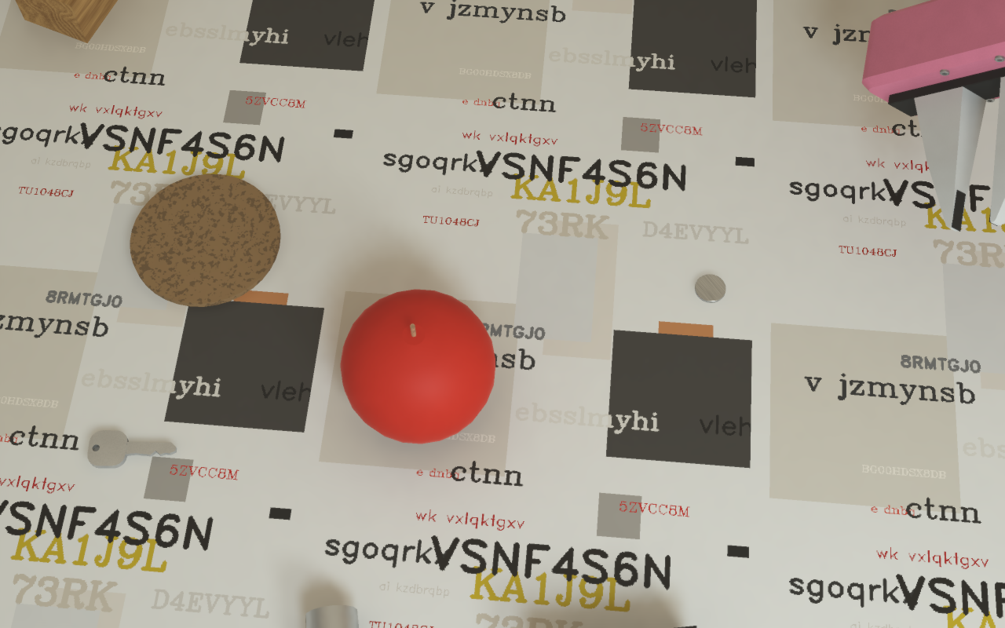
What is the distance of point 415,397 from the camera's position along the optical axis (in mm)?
751

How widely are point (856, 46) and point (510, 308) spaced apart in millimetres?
288

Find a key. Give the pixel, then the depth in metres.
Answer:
(121,449), 0.806 metres

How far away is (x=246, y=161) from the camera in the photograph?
895 millimetres

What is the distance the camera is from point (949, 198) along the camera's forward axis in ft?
2.484

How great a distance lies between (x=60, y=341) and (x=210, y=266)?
0.312 feet

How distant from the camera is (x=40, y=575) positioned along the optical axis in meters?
0.778

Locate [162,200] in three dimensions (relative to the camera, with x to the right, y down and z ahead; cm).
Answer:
(-20.4, -6.8, 87.8)

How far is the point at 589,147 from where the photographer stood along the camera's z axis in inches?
35.31

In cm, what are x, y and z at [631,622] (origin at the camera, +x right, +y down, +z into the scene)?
(6.7, 16.1, 76.3)

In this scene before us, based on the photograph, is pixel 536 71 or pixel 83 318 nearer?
pixel 83 318

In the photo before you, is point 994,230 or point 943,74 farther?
point 994,230

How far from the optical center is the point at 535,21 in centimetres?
94.1

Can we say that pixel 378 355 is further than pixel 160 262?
No

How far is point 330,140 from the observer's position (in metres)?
0.901

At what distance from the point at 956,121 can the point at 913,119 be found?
142 millimetres

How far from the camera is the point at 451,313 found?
76.7cm

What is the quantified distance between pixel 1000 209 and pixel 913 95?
0.312 ft
